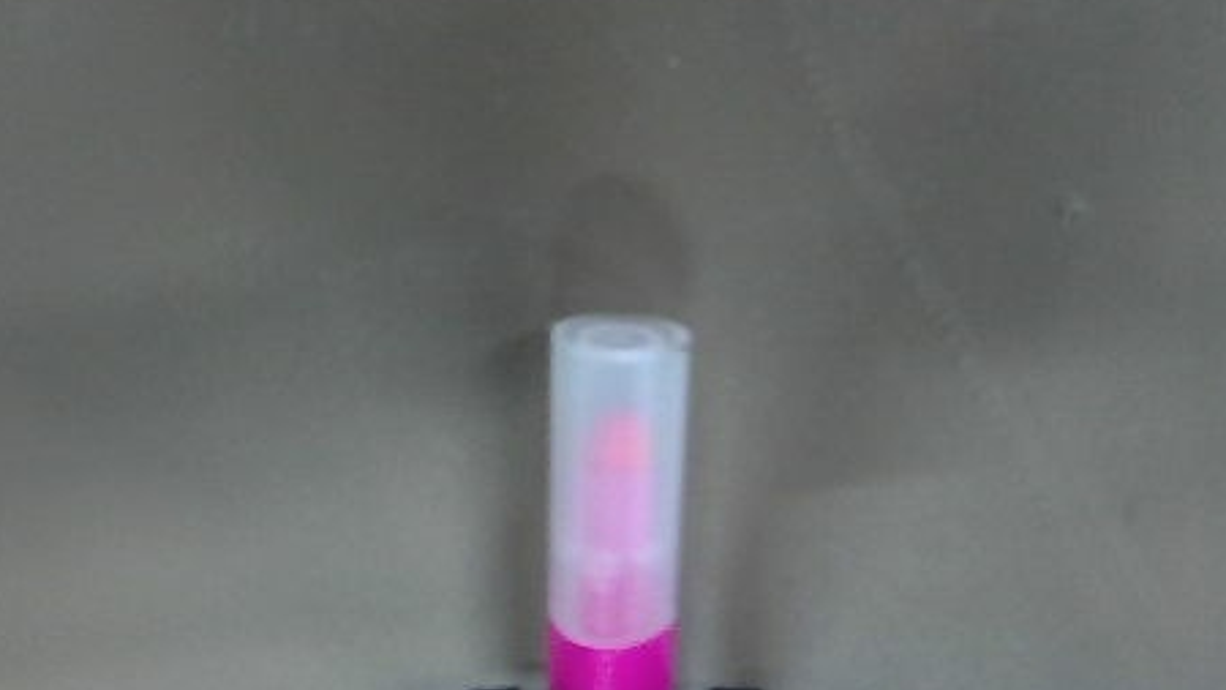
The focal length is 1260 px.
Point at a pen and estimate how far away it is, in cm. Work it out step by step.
Location: (619, 369)
Edge pixels: (548, 639), (674, 640)
Size in pixels = sqrt((674 - 548)^2 + (640 - 639)^2) = 126 px
Physical size: about 1.5 cm
Distance from the camera = focal length * physical size / size in pixels = 1260 * 1.5 / 126 = 15.0 cm
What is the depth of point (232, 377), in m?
0.16
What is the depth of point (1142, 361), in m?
0.14
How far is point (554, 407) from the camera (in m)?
0.15
